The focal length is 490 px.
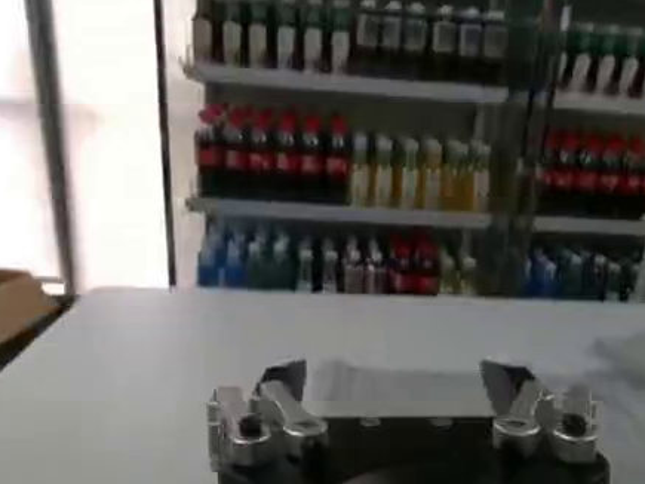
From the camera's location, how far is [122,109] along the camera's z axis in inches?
79.24

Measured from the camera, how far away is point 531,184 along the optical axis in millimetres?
1272

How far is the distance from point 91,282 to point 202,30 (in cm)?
136.7

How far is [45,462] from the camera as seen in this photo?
0.386 meters

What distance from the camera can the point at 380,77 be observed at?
1.370m

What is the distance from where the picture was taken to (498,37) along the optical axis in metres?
1.340

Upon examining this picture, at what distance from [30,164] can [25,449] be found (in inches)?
78.66

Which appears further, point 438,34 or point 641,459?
point 438,34

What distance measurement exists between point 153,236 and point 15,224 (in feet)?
1.859

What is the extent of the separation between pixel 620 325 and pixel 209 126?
1.141 meters

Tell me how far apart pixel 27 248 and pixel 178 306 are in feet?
6.228

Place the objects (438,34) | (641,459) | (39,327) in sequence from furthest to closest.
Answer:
(39,327) → (438,34) → (641,459)

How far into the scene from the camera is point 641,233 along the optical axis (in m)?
1.394

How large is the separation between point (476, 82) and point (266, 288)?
0.870 metres

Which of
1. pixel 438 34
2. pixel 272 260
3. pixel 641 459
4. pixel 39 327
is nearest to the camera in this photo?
pixel 641 459

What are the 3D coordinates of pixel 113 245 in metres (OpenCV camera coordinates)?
(-0.892, 0.017, 2.191)

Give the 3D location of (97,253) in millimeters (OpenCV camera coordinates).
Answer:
(-965, 49, 2203)

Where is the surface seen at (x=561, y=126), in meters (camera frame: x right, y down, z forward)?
(0.841, -0.405, 1.656)

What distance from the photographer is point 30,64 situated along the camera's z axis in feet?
6.464

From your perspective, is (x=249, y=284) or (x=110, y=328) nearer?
(x=110, y=328)

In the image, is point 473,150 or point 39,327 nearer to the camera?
point 473,150

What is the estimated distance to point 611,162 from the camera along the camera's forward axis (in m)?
1.408

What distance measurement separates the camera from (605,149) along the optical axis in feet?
4.651
